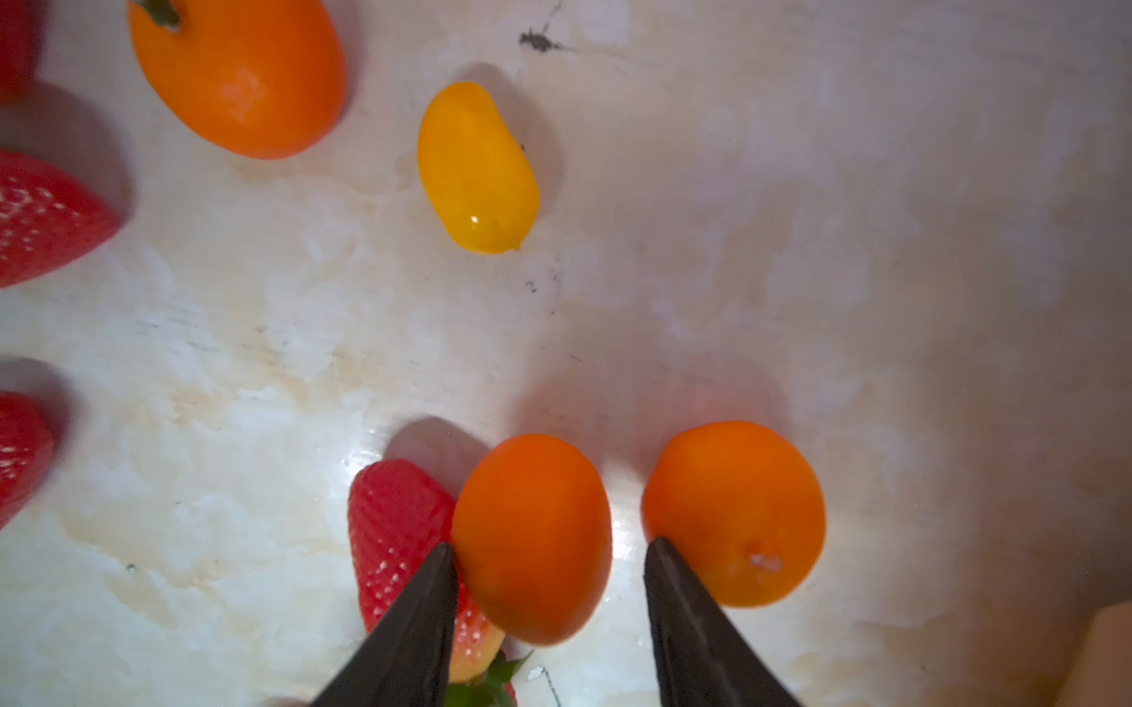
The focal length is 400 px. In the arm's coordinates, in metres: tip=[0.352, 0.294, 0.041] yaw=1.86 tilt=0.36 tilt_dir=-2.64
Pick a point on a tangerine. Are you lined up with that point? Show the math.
Tangerine: at (532, 538)
Spot straight below the gripper: (555, 567)
Offset right in the picture ≈ -0.005 m
Offset up in the picture ≈ 0.012 m
Picture right, in the arm's axes = (cos(yaw), sin(yaw)) = (cos(1.86), sin(1.86)) = (-0.285, 0.958)
Picture up, in the arm's axes = (-sin(yaw), cos(yaw)) = (-0.958, -0.285)
Move = offset right * picture right + offset up * picture up = -0.005 * (-0.285, 0.958) + 0.012 * (-0.958, -0.285) = (-0.010, -0.008) m
Goal = tip + move = (0.352, 0.294) + (-0.010, -0.008) = (0.342, 0.286) m
Length of the move = sqrt((-0.010)^2 + (-0.008)^2) = 0.013 m
Lined up (within 0.02 m)? 0.013 < 0.02, so yes
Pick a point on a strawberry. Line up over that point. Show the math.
Strawberry: at (399, 538)
Spot straight below the gripper: (555, 567)
Offset right in the picture ≈ -0.041 m
Offset up in the picture ≈ 0.001 m
Picture right, in the arm's axes = (cos(yaw), sin(yaw)) = (cos(1.86), sin(1.86)) = (-0.285, 0.958)
Picture up, in the arm's axes = (-sin(yaw), cos(yaw)) = (-0.958, -0.285)
Move = offset right * picture right + offset up * picture up = -0.041 * (-0.285, 0.958) + 0.001 * (-0.958, -0.285) = (0.011, -0.040) m
Goal = tip + move = (0.352, 0.294) + (0.011, -0.040) = (0.363, 0.254) m
Length of the move = sqrt(0.011^2 + (-0.040)^2) = 0.041 m
Lined up to begin with (within 0.02 m)? 0.041 >= 0.02, so no
